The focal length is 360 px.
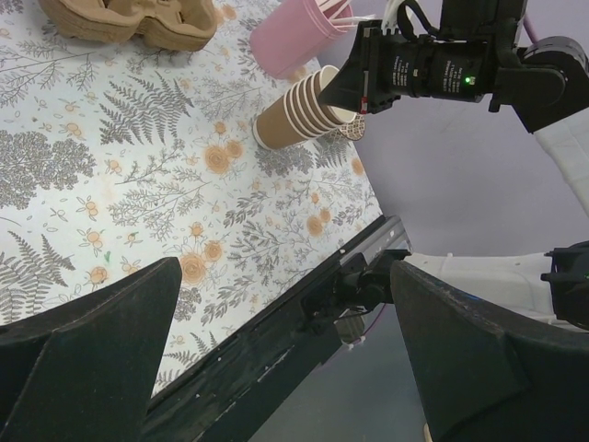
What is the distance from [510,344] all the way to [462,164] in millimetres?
744

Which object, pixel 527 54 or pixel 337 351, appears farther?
pixel 337 351

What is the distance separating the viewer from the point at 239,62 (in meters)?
0.628

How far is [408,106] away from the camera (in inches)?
29.52

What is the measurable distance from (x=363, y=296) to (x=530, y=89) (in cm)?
37.2

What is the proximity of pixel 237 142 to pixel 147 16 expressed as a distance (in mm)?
213

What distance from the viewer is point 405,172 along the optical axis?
2.661 feet

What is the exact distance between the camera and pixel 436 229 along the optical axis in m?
0.820

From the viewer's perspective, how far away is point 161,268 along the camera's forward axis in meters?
0.130

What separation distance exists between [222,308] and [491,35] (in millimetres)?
439

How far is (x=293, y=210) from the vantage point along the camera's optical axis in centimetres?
63.8

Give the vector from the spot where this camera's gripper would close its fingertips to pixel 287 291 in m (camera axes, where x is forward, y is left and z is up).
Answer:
(0.441, -0.002, -0.091)

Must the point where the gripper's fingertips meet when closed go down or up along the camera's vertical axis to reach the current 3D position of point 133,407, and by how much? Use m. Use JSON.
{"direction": "down", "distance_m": 0.037}

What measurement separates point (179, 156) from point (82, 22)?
0.186 metres

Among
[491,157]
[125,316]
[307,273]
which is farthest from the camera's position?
[491,157]

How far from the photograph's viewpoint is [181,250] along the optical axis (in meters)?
0.481

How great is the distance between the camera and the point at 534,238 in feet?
2.303

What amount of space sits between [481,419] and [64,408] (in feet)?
0.295

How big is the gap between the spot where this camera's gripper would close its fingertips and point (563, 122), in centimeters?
32.6

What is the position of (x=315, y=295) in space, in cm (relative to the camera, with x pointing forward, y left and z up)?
(62.1, -4.8, -12.1)

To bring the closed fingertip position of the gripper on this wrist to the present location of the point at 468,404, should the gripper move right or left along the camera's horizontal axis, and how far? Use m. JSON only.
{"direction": "right", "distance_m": 0.045}

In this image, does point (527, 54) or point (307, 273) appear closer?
point (527, 54)

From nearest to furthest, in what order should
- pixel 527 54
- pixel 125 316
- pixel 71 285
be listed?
1. pixel 125 316
2. pixel 527 54
3. pixel 71 285

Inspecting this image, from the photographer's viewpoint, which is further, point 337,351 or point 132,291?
point 337,351

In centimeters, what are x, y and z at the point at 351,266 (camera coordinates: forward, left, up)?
(70.7, -12.5, -8.2)

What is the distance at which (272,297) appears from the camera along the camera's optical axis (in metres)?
0.566

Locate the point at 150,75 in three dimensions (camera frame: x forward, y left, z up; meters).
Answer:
(0.504, 0.193, 0.210)
